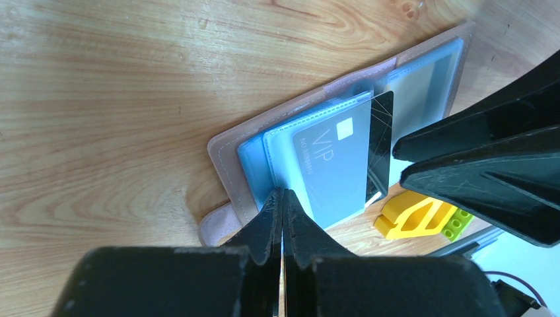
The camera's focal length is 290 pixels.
| the card holder at x=223, y=162 distance from fingertips (centimeters) | 4 |
